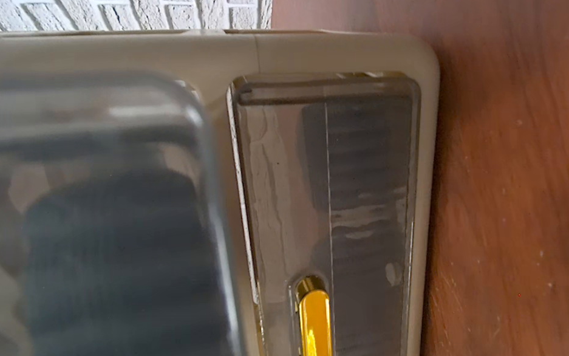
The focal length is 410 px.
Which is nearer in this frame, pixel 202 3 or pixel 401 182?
pixel 401 182

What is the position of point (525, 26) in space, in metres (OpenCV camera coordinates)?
(0.063, -0.037, 0.102)

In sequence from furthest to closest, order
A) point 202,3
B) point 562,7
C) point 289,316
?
point 202,3 → point 289,316 → point 562,7

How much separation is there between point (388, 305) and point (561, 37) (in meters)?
0.100

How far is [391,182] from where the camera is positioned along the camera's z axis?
136 mm

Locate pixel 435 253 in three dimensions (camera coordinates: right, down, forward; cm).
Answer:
(6.4, 3.0, 16.3)

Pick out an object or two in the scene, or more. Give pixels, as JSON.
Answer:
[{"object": "mouse", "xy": [119, 307]}]

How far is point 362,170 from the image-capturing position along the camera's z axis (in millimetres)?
131

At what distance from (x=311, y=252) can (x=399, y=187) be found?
3.7cm

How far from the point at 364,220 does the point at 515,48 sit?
6.6cm

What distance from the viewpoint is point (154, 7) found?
0.660 m

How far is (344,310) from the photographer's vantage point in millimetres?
142

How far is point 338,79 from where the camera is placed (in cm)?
12.3

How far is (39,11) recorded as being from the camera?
2.201 ft

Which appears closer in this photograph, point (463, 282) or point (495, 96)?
point (495, 96)

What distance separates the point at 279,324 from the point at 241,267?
0.024 metres

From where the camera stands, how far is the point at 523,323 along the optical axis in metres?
0.108

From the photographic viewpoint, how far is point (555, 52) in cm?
9.1
